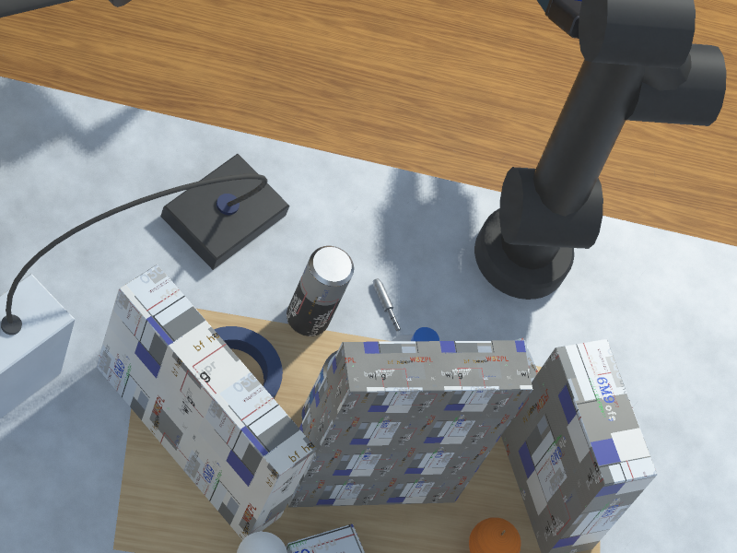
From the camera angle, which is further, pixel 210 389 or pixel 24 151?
pixel 24 151

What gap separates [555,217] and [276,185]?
14.00 inches

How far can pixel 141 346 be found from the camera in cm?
237.6

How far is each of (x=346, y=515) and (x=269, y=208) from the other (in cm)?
39.4

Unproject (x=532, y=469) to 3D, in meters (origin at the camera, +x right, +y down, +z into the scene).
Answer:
(0.189, 0.223, 2.514)

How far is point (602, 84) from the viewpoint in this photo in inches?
94.33

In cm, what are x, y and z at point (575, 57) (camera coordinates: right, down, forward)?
(37.0, -39.1, 389.6)

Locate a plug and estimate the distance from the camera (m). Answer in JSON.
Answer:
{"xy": [385, 301], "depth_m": 2.625}

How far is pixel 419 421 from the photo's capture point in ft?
7.574

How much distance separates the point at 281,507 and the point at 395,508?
153mm

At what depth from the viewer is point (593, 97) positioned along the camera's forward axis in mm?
2415

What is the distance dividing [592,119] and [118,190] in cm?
58.8

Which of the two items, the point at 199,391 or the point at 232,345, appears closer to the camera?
the point at 199,391

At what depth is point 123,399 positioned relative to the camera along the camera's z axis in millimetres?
2491

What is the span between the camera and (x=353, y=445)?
92.22 inches

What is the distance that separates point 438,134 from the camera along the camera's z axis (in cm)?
374.4

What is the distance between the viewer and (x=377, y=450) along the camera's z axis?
2.362 meters

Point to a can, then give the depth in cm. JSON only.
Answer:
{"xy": [320, 290], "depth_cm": 249.1}

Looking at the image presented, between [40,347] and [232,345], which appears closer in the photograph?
[40,347]
